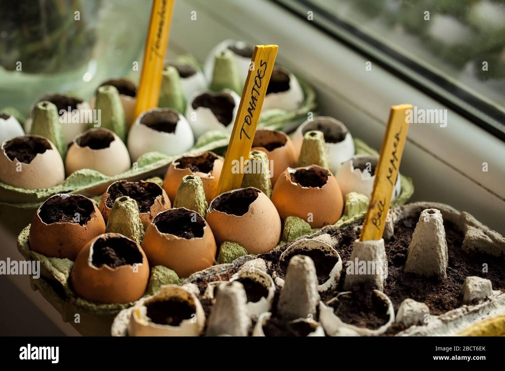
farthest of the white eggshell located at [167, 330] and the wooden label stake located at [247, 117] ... The wooden label stake
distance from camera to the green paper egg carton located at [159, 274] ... 0.535 m
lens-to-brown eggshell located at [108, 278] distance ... 0.516 m
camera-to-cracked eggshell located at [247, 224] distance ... 0.565 m
